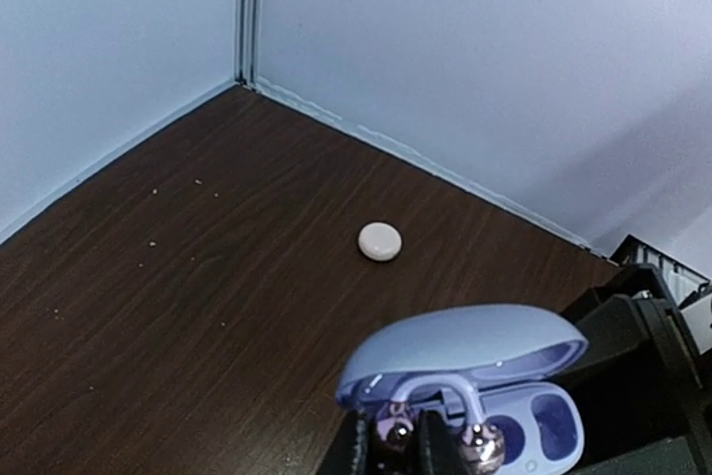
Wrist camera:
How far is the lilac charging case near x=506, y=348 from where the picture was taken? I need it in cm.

9.6 centimeters

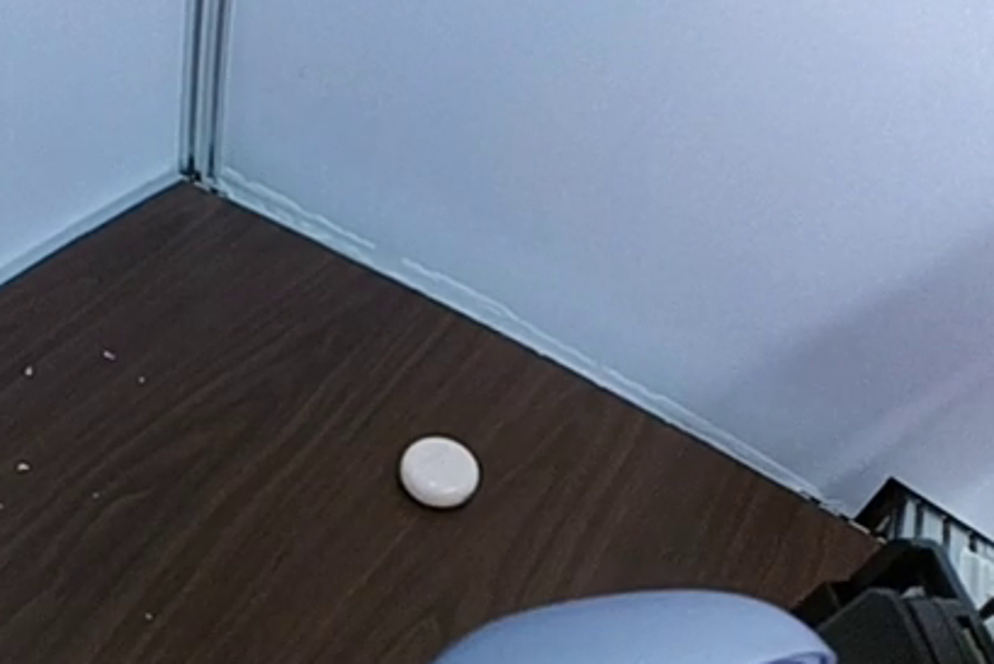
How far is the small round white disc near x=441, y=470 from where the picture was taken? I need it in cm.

51.0 centimeters

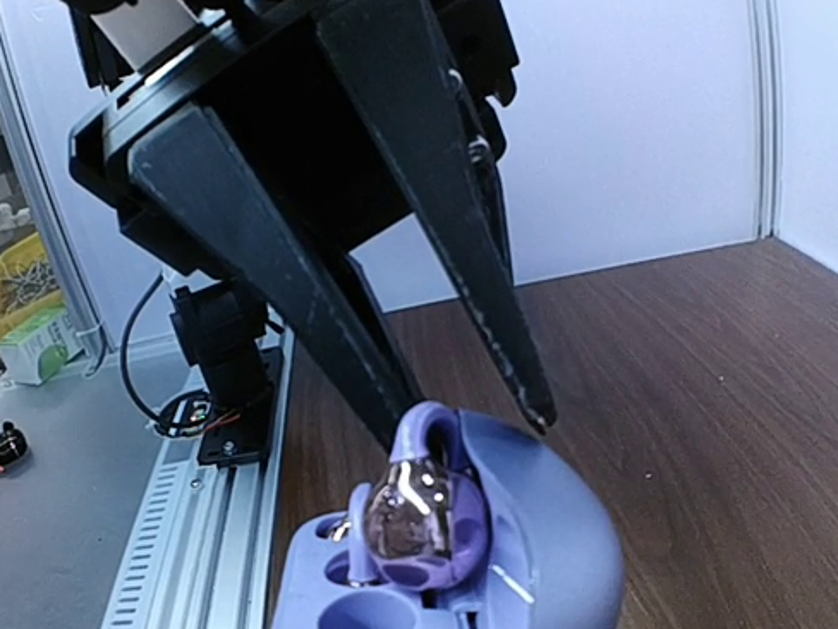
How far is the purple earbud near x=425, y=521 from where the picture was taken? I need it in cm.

7.6 centimeters

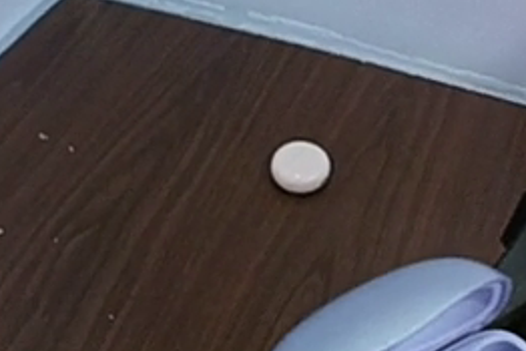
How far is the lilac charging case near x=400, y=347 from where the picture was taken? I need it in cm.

14.5 centimeters

